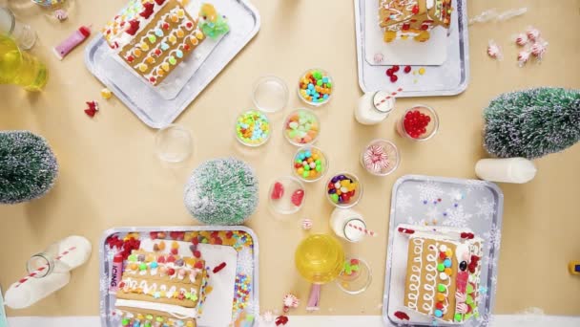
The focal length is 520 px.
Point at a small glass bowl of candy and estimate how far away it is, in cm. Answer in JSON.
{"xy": [418, 123], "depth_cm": 102.2}
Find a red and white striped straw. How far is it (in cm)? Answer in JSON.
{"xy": [43, 268], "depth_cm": 93.4}
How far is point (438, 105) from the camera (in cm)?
105.9
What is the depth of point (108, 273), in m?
1.031
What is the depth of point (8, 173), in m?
0.885
